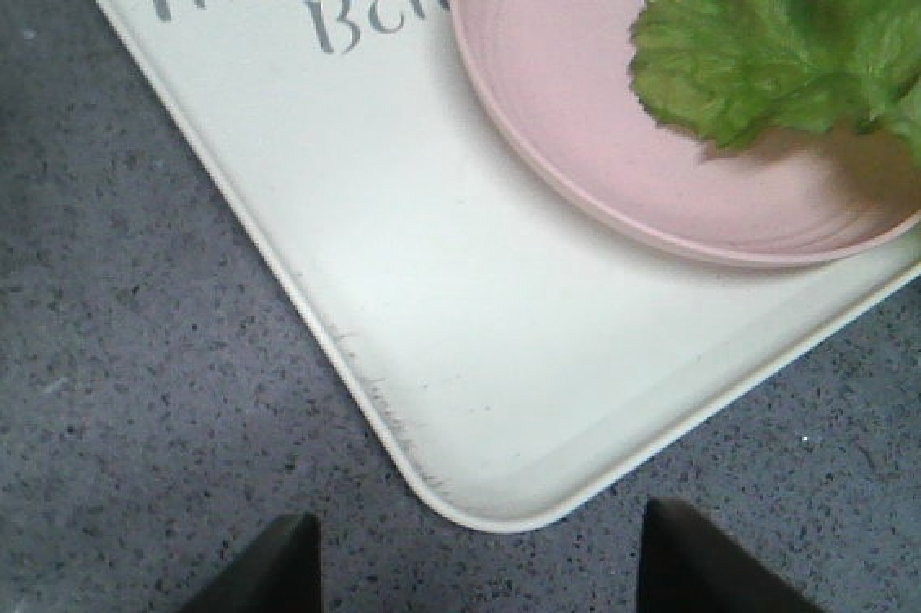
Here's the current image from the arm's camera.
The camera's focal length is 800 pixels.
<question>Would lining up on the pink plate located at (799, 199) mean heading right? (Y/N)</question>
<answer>Y</answer>
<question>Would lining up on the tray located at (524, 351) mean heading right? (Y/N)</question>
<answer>Y</answer>
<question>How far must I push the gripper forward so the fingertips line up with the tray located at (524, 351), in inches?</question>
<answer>5.6 inches from the fingertips.</answer>
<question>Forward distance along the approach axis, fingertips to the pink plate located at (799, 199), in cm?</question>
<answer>19.8 centimeters.</answer>
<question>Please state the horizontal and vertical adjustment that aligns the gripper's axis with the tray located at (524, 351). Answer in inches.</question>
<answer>The gripper should go 0.7 inches to the right and 0.9 inches down.</answer>
